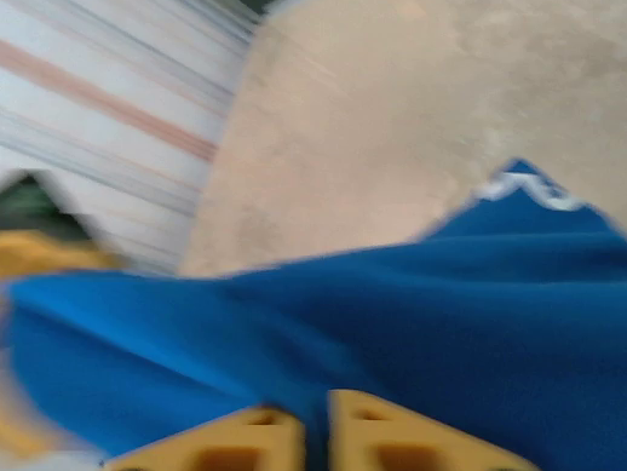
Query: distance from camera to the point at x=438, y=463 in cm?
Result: 6.7
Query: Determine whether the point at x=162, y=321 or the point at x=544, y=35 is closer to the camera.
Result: point at x=162, y=321
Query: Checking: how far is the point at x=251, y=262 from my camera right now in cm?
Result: 60.4
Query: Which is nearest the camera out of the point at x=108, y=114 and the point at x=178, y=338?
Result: point at x=178, y=338
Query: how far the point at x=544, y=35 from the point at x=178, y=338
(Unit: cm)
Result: 39.2
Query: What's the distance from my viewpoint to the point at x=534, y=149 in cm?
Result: 35.0
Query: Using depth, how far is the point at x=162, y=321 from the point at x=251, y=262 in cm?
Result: 50.8
